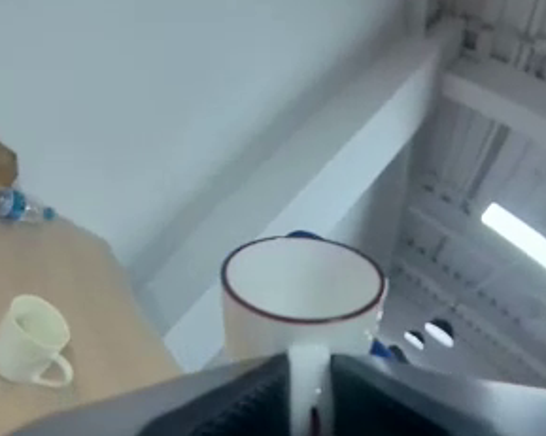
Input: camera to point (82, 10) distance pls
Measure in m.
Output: about 0.509 m
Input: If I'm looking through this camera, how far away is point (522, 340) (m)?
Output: about 3.275 m
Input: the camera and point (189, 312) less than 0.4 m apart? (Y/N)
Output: N
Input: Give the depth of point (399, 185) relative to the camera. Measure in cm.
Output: about 280.5 cm
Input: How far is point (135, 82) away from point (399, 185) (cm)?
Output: about 270.6 cm
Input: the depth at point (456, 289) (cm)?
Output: about 404.9 cm
